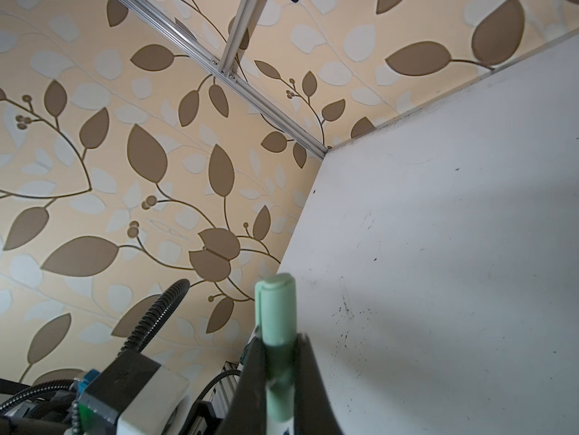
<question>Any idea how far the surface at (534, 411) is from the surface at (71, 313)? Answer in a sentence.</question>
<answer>It comes to 82.9 cm.</answer>
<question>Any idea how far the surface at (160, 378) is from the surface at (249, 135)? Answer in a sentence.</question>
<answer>It comes to 75.7 cm.</answer>
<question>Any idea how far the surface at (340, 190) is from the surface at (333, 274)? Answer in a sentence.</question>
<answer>It comes to 22.9 cm.</answer>
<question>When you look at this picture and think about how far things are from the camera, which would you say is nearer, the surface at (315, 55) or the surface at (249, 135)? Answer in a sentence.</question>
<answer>It looks like the surface at (315, 55) is nearer.</answer>
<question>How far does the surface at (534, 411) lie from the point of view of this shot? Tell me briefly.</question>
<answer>22.6 cm, roughly.</answer>
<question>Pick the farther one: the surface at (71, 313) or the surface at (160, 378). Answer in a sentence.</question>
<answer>The surface at (71, 313) is further.</answer>
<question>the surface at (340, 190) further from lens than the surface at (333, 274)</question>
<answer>Yes</answer>
